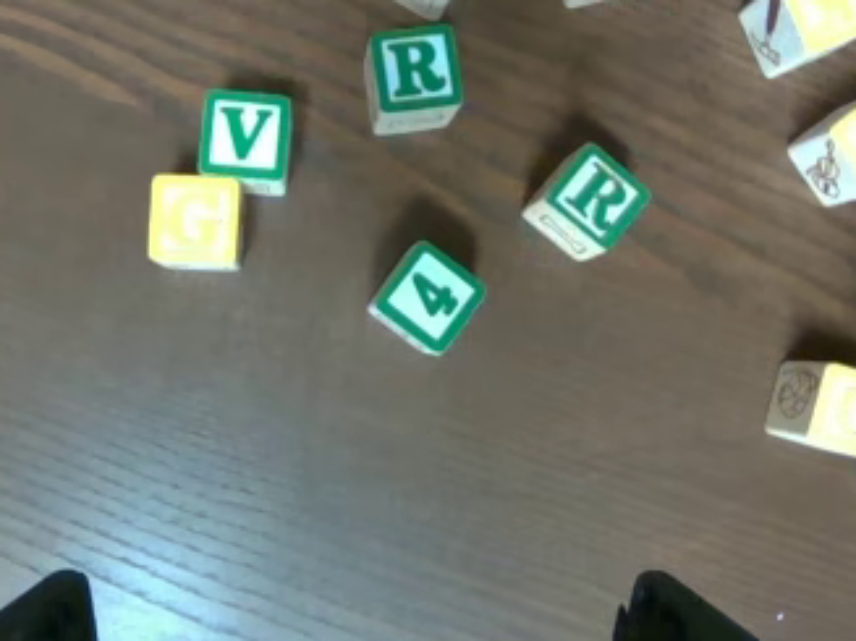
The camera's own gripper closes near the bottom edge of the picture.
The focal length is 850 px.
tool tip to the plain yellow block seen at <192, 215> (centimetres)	22
